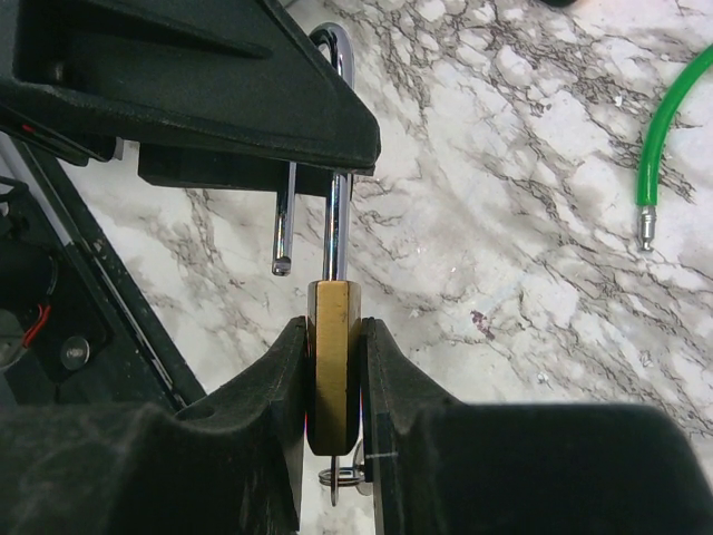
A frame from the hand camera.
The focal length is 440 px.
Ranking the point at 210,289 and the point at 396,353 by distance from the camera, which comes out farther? point at 210,289
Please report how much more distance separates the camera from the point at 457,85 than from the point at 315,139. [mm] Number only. 248
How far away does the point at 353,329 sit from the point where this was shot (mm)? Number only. 122
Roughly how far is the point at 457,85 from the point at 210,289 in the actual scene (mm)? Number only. 270
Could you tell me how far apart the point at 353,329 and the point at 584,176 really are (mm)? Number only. 278
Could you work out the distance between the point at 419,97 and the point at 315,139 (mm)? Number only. 284
